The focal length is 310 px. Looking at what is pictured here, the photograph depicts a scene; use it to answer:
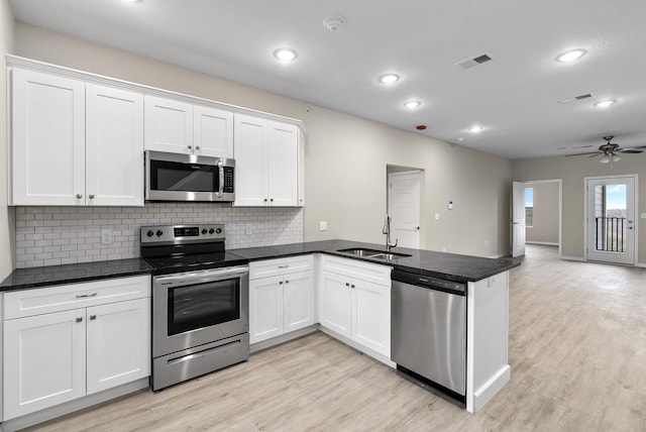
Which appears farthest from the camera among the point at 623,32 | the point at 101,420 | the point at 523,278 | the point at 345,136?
the point at 523,278

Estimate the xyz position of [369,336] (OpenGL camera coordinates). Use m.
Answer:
(0.42, -1.07, -2.76)

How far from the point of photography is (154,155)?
2576mm

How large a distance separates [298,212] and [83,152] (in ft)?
7.27

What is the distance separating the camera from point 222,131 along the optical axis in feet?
9.80

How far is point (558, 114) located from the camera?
14.9 feet

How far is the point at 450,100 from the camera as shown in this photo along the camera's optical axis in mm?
3986

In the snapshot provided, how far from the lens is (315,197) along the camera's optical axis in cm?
412

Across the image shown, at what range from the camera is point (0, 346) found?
5.87 feet

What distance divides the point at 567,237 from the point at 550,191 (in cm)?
312

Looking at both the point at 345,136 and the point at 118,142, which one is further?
the point at 345,136

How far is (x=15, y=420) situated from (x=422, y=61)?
4.06 meters

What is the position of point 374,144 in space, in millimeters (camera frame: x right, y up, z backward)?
(829, 1135, -4941)

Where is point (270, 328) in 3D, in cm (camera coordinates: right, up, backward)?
(-51, -107, -296)

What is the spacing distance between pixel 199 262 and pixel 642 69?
4.57 m

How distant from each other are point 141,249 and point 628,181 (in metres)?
9.72

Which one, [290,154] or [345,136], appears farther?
[345,136]

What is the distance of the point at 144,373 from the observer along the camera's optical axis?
2.29 meters

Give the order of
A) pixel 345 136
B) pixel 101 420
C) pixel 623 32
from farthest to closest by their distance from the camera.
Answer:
pixel 345 136 > pixel 623 32 > pixel 101 420

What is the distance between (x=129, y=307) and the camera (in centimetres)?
221

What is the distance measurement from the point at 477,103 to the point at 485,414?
3587mm

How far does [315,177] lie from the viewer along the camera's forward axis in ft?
13.5

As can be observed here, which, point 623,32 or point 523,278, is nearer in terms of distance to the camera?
point 623,32
